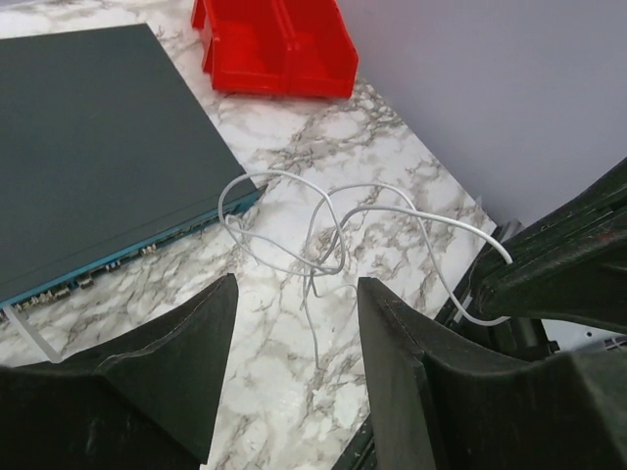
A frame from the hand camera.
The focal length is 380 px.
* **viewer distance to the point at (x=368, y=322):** 13 cm
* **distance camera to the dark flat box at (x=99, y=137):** 44 cm
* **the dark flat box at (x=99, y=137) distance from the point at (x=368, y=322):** 43 cm
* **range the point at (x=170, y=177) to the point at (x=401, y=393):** 43 cm
